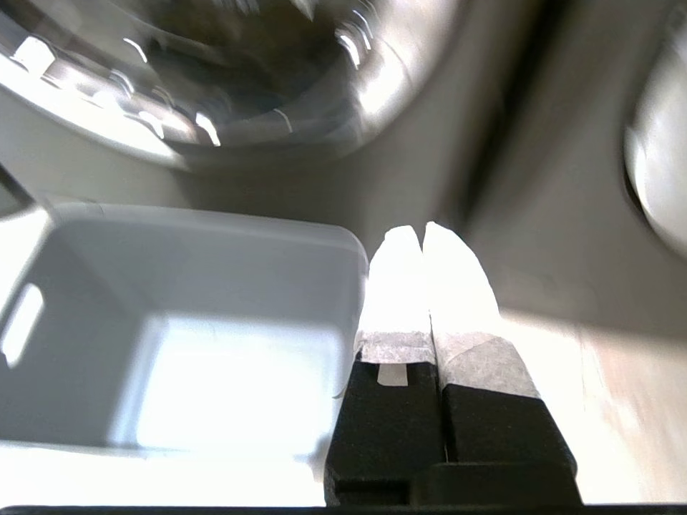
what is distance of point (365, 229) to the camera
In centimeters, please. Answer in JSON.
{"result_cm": 71.2}

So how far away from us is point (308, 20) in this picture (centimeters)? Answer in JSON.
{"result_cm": 42.6}

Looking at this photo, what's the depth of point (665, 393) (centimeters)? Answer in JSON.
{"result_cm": 76.4}

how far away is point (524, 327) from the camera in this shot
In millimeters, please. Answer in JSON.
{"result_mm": 825}

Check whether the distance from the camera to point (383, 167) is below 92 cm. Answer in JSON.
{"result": true}

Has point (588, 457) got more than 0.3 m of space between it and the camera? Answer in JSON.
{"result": true}

